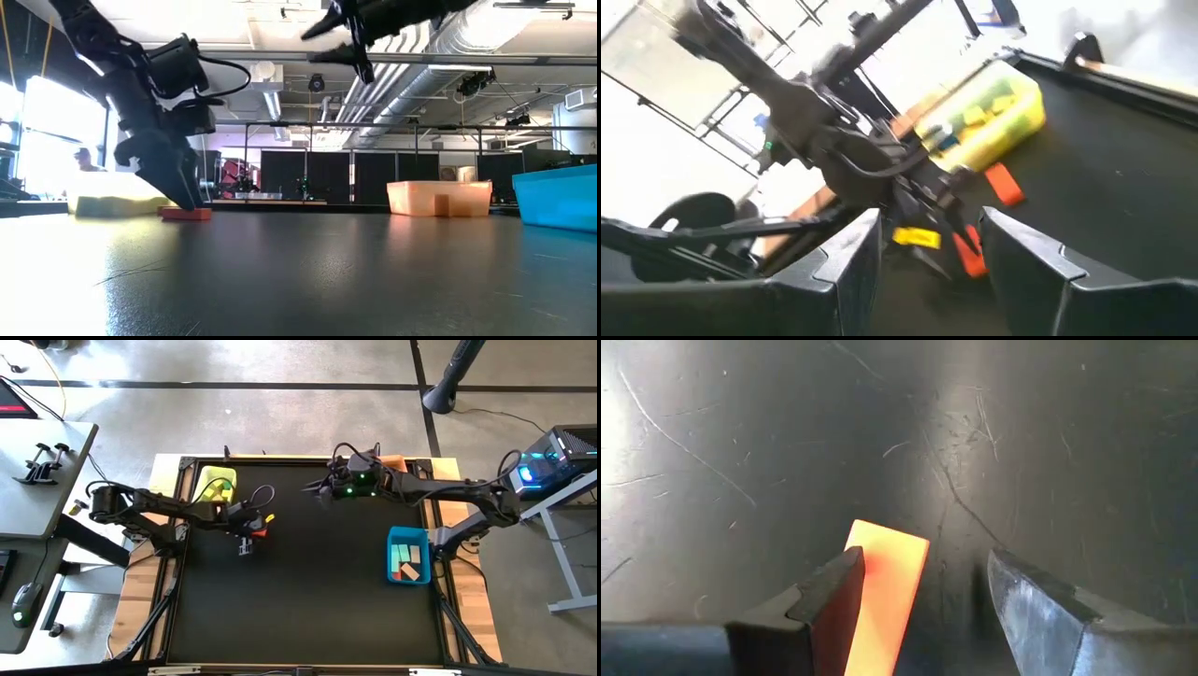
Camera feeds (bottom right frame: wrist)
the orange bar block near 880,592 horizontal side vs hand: left
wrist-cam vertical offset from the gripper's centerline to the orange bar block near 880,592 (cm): 0.8 down
